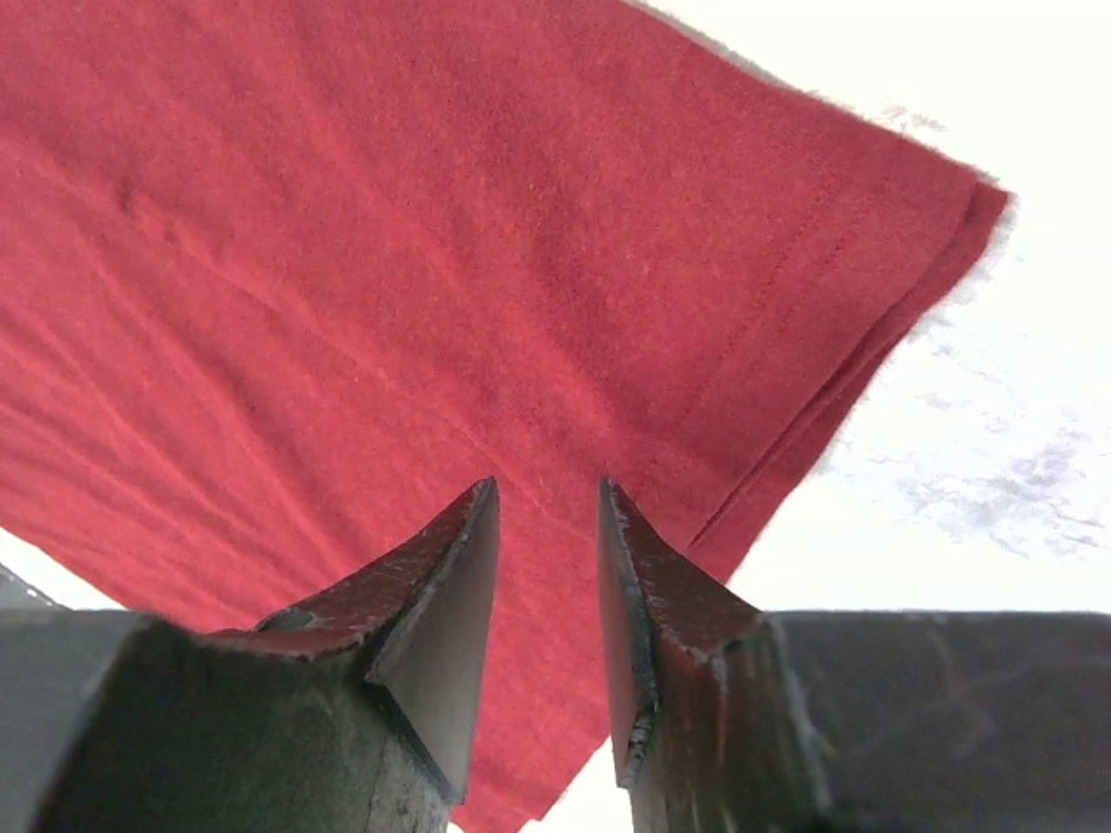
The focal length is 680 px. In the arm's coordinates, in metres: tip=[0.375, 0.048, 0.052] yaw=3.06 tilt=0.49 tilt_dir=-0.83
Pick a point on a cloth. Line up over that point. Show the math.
Cloth: pixel (349, 259)
Where the gripper would land: (605, 409)
Gap right in the picture ≈ -0.076 m
Gap up in the picture ≈ 0.032 m
Picture right, in the arm's axes = (cos(yaw), sin(yaw)) = (cos(3.06), sin(3.06)) = (-0.997, 0.082)
Picture up, in the arm's axes = (-sin(yaw), cos(yaw)) = (-0.082, -0.997)
Move = gap right * picture right + gap up * picture up = -0.076 * (-0.997, 0.082) + 0.032 * (-0.082, -0.997) = (0.073, -0.038) m
Target = tip + move = (0.375, 0.048) + (0.073, -0.038) = (0.448, 0.010) m
Length of the move = sqrt(0.073^2 + (-0.038)^2) = 0.082 m
Lined up before moving (within 0.02 m)? 0.082 >= 0.02, so no
